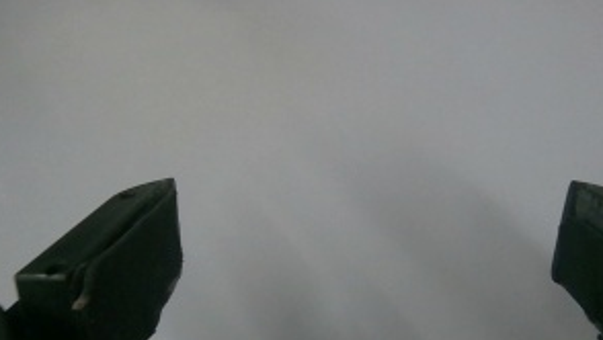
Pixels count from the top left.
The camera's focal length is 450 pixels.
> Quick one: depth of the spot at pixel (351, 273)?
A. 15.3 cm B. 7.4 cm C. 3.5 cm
A
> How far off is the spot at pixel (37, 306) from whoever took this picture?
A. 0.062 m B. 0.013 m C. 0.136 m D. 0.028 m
A
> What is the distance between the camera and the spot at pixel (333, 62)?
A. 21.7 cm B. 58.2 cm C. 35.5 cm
A
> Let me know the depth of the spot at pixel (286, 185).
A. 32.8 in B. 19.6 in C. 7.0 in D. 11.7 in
C
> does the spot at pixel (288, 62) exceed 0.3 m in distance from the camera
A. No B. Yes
A
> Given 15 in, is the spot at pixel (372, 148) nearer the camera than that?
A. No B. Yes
B
